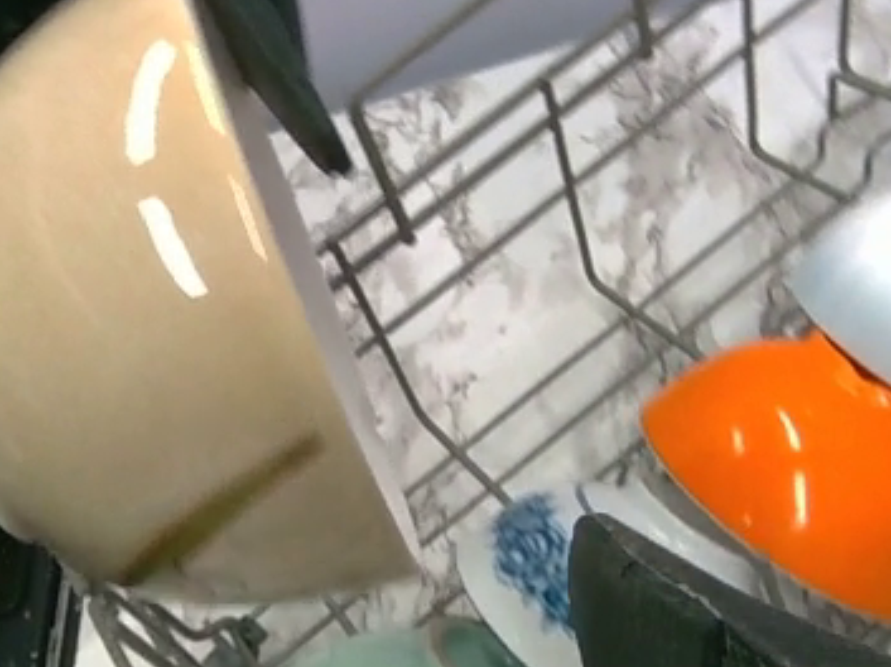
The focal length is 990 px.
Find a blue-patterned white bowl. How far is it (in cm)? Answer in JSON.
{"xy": [516, 559], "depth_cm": 31.7}
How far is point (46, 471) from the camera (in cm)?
13.8
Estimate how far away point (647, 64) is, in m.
0.60
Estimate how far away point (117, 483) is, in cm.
13.6
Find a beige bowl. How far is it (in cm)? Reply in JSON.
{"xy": [129, 349], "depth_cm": 12.7}
